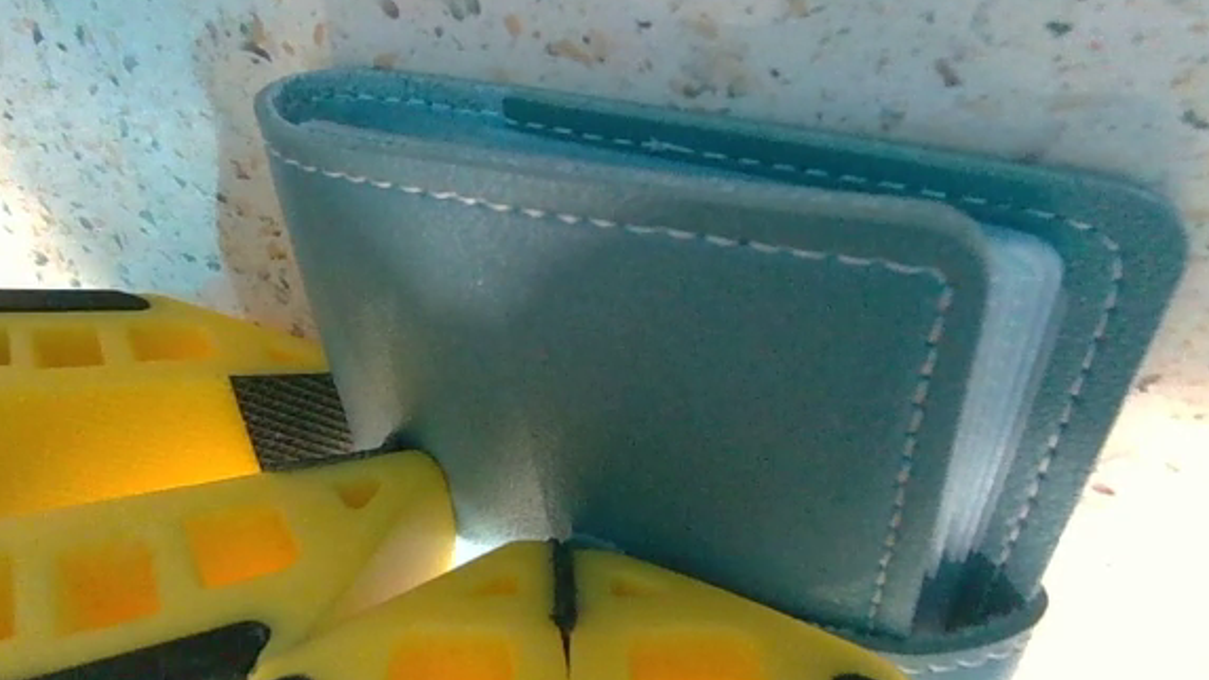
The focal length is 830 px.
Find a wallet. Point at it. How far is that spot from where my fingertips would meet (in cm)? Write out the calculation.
Where the fingertips would meet: pixel (572, 583), depth ≈ 9.3 cm
Wallet: pixel (813, 372), depth ≈ 6.6 cm
Forward = object depth - fingertip depth = 6.6 - 9.3 = -2.7 cm
Right of the fingertips ≈ 1.9 cm
Down from the fingertips ≈ -2.7 cm
Total distance = √(forward² + right² + down²) = √((-2.7)² + 1.9² + (-2.7)²) = 4.3 cm
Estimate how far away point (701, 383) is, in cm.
7.2
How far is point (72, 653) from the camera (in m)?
0.063
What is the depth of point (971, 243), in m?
0.057
